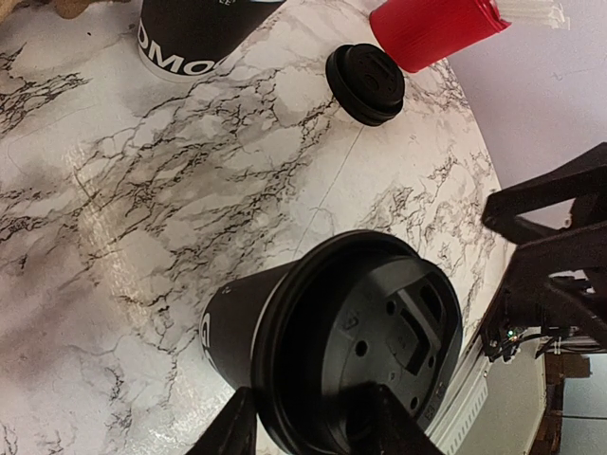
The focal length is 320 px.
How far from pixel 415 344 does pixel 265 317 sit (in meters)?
0.06

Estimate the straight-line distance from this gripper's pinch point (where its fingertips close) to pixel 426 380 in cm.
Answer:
4.4

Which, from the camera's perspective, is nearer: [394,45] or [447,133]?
[394,45]

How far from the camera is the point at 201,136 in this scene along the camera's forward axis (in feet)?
0.64

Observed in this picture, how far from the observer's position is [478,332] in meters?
0.39

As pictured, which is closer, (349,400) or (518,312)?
(349,400)

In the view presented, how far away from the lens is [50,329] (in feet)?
0.41

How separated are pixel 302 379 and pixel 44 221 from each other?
155mm

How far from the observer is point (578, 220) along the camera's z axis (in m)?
0.11

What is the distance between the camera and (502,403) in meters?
0.43

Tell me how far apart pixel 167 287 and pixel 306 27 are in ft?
0.88

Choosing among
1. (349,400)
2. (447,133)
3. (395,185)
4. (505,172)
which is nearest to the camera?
(349,400)

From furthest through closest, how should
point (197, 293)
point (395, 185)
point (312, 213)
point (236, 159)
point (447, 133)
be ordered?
point (447, 133)
point (395, 185)
point (312, 213)
point (236, 159)
point (197, 293)

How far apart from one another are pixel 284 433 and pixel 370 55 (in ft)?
1.04

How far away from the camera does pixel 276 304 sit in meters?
0.09

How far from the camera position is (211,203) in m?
0.19

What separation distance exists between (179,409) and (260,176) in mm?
160

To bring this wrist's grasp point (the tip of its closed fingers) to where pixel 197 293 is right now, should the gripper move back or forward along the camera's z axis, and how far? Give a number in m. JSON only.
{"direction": "forward", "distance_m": 0.086}

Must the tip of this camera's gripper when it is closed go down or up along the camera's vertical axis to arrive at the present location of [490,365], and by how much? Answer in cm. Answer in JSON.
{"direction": "down", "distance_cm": 14.7}

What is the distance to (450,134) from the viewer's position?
1.357 ft

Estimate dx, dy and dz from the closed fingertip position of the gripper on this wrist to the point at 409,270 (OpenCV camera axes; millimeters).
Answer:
(32, -41, 9)

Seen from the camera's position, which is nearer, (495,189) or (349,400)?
(349,400)

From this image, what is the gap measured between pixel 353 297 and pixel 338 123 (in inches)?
8.70

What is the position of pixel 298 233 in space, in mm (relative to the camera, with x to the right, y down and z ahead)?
(-8, 0, 229)

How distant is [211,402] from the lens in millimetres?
171

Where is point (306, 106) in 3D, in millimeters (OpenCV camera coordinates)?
(-2, -106, 254)

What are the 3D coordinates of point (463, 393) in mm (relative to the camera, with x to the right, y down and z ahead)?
(200, 208, 348)
